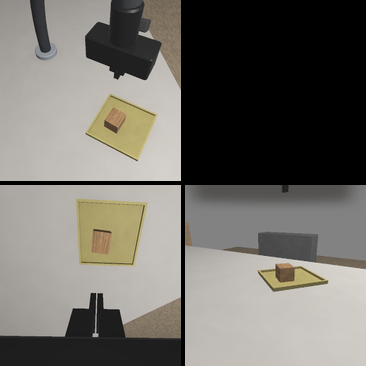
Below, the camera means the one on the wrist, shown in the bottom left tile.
Relative to the camera, the block @ 101,241 sits at a depth of 11 inches.
The Euclidean distance from the block @ 101,241 to the tray @ 112,221 measures 3 inches.
From the viewpoint of this photo, the spot at 27,261 is 15 inches away.
